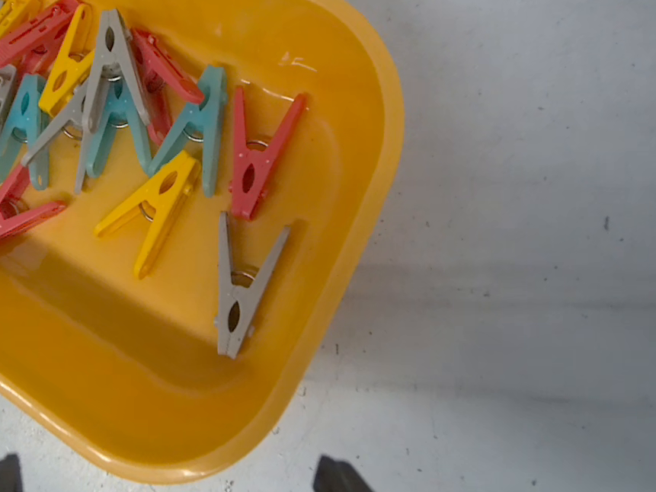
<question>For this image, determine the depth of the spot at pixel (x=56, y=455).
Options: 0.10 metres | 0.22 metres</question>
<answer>0.22 metres</answer>
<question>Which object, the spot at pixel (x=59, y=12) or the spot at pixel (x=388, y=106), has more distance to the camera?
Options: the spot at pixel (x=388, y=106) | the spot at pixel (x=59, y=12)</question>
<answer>the spot at pixel (x=59, y=12)</answer>
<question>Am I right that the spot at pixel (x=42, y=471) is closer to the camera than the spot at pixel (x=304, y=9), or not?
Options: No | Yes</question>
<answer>No</answer>
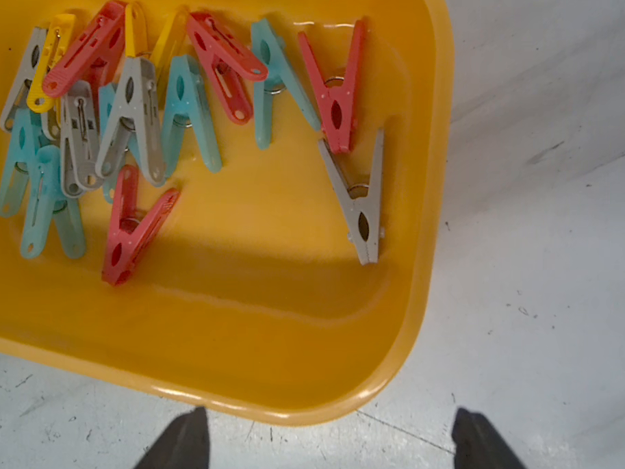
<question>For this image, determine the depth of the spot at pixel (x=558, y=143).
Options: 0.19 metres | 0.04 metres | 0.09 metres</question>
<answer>0.19 metres</answer>
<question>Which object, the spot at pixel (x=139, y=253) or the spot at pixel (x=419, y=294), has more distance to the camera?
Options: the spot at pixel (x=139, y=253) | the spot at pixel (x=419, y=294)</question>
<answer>the spot at pixel (x=139, y=253)</answer>
